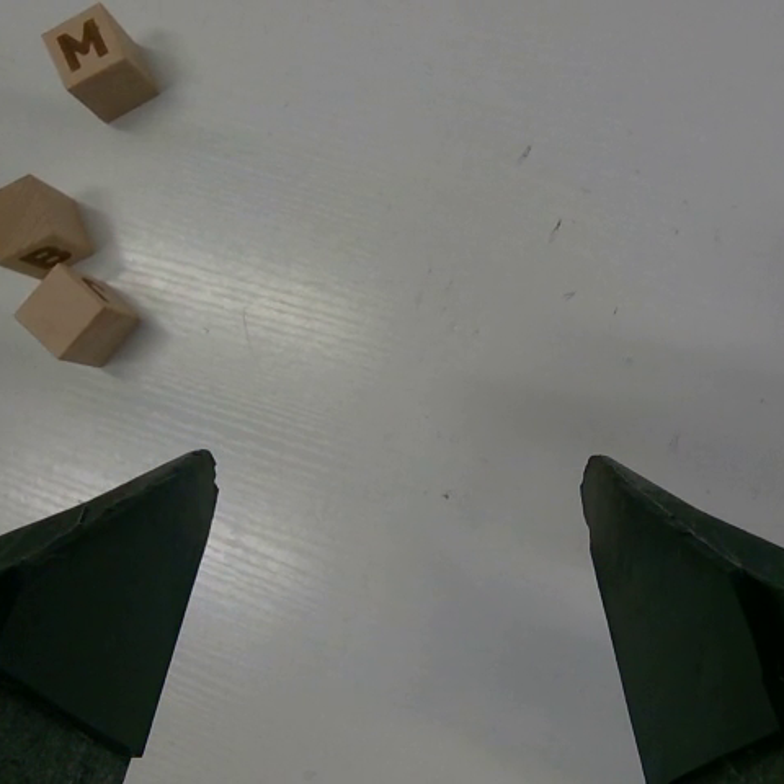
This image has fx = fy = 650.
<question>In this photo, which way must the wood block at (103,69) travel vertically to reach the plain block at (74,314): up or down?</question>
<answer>Down</answer>
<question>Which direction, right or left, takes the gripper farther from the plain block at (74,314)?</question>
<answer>Right</answer>
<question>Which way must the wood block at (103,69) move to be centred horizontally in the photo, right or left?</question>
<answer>Right</answer>
